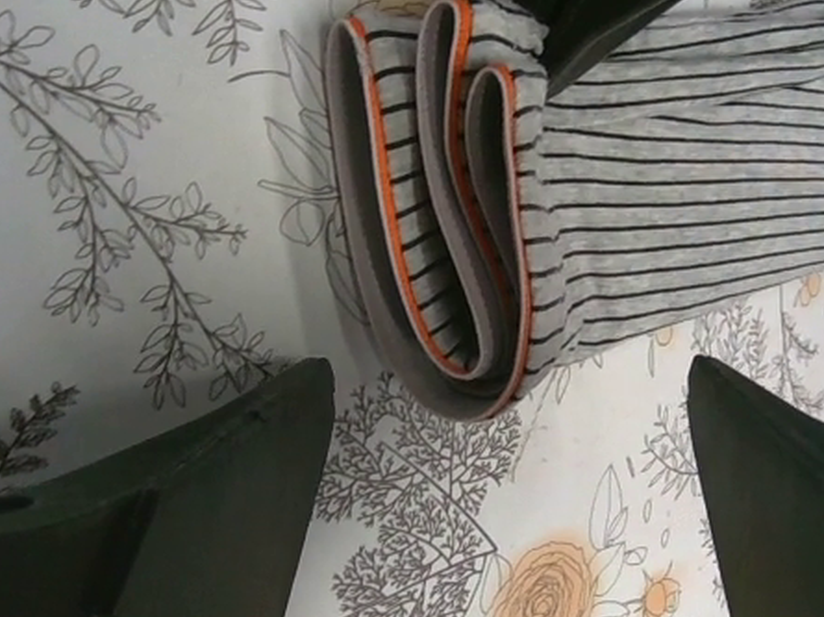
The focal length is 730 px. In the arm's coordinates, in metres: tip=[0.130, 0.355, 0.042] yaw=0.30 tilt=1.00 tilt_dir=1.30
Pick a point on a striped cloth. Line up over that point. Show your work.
Striped cloth: pixel (737, 154)
Going straight down, the gripper lands at: (506, 375)
Gap right in the picture ≈ 0.104 m
Gap up in the picture ≈ 0.052 m
Picture right, in the arm's axes = (cos(yaw), sin(yaw)) = (cos(0.30), sin(0.30)) = (0.955, 0.296)
Picture up, in the arm's axes = (-sin(yaw), cos(yaw)) = (-0.296, 0.955)
Move = gap right · picture right + gap up · picture up = 0.104 · (0.955, 0.296) + 0.052 · (-0.296, 0.955) = (0.084, 0.080) m
New position = tip + move = (0.130, 0.355) + (0.084, 0.080) = (0.214, 0.435) m
Distance to move = √(0.084² + 0.080²) = 0.116 m
Lined up already (within 0.02 m)? 0.116 ≥ 0.02, so no
